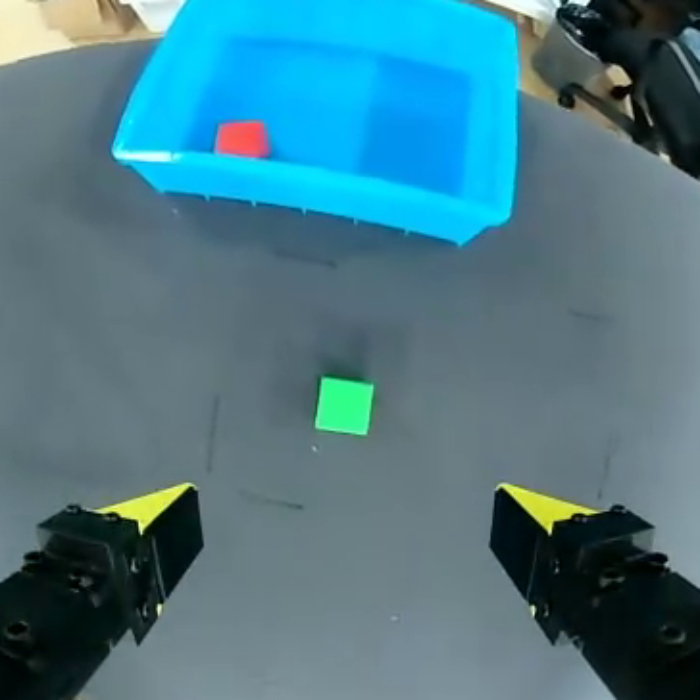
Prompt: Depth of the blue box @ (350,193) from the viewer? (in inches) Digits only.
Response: 8.1

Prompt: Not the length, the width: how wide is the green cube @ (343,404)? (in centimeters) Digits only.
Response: 3.1

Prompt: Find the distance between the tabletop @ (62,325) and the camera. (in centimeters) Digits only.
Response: 23.6

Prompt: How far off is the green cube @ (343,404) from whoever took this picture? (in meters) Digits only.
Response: 0.226

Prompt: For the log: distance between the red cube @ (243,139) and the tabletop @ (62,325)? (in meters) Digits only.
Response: 0.183

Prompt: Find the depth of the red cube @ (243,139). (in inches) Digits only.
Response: 8.7

